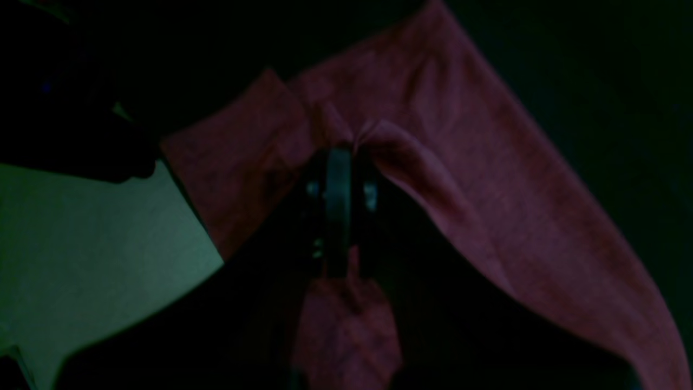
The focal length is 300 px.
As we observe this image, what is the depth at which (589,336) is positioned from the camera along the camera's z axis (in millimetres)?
157

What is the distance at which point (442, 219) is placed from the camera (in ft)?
0.549

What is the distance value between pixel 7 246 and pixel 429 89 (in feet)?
5.868

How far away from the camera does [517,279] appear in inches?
6.42

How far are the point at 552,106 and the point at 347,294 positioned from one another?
0.159 metres

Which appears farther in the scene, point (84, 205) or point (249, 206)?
point (84, 205)

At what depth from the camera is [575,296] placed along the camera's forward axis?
0.158 meters

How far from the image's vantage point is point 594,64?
0.165m

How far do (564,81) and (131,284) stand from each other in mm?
1362

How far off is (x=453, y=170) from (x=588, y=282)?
0.092 metres

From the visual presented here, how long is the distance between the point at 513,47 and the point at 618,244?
0.402ft

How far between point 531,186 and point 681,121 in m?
0.085

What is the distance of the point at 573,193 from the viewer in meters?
0.162

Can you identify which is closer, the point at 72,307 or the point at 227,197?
the point at 227,197

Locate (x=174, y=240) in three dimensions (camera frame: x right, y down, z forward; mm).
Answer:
(-626, 163, 1066)

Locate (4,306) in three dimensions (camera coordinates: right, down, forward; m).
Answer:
(-1.415, 0.459, 1.191)

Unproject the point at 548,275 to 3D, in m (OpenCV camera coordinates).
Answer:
(0.109, 0.044, 0.161)

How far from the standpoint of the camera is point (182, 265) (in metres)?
1.056

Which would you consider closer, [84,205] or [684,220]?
[684,220]

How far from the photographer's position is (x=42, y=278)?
115.9 centimetres

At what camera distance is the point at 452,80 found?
0.572 ft
